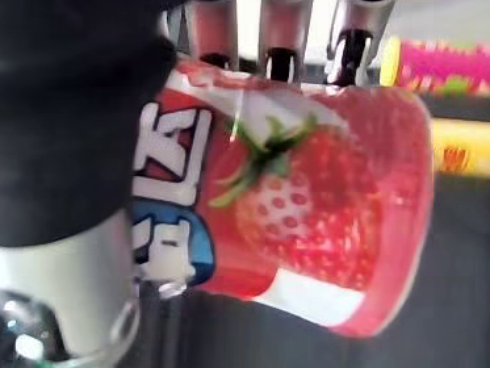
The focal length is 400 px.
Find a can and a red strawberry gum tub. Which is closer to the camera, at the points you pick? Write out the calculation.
Can: at (440, 69), depth: about 52.1 cm
Red strawberry gum tub: at (283, 195), depth: about 9.5 cm
Depths: 9.5 < 52.1
Answer: red strawberry gum tub
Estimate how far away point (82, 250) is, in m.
0.067
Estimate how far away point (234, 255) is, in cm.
9.6
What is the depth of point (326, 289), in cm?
9.6
